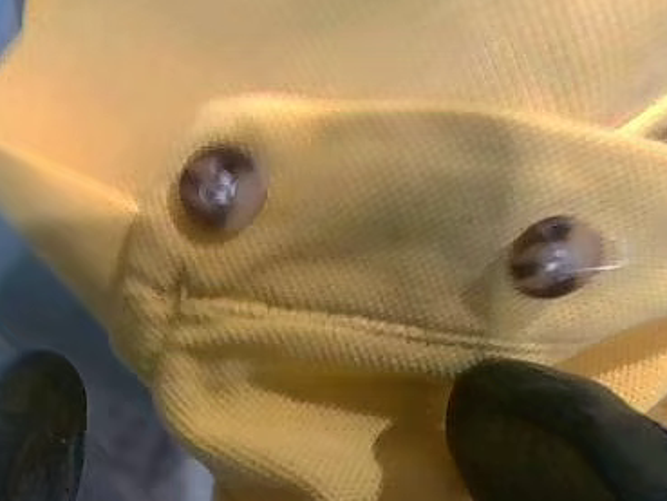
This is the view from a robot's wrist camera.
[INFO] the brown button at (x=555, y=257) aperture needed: 0.012 m.
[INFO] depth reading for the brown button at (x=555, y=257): 0.089 m.
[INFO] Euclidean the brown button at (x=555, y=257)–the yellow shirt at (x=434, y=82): 0.026 m.
